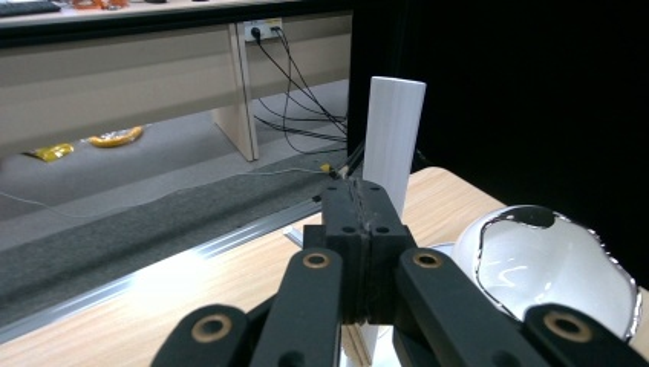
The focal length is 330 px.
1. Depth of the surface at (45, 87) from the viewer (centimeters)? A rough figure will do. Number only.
112
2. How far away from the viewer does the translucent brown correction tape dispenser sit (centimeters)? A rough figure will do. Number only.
No translucent brown correction tape dispenser in view.
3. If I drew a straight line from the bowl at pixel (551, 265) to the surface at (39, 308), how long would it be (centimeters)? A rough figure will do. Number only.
141
